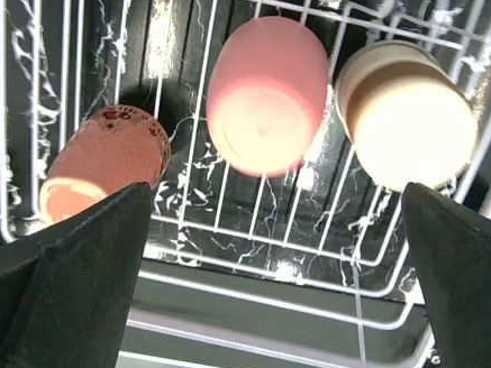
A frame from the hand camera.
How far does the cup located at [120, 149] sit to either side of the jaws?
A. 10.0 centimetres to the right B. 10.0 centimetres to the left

B

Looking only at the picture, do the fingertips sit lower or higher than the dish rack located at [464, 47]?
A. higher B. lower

B

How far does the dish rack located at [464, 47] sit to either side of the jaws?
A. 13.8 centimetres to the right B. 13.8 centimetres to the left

A

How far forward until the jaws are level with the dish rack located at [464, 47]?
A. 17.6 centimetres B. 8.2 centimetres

A

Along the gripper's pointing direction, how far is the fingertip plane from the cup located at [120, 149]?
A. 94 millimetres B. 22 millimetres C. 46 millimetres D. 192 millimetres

A

